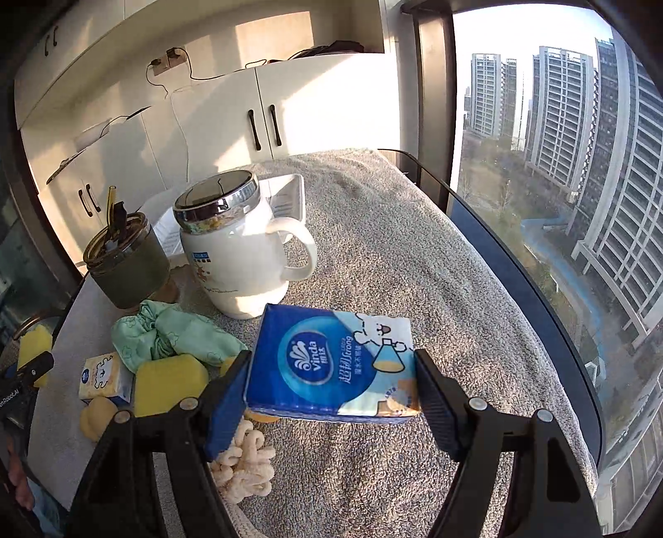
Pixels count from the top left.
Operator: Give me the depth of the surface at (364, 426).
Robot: 15.6cm.
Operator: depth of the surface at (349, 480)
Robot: 13.0cm.
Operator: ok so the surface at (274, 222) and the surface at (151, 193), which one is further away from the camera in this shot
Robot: The surface at (151, 193).
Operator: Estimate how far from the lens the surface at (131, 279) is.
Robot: 19.2cm.
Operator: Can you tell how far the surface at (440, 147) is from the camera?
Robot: 62.8cm.
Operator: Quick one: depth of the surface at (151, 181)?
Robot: 64.2cm.
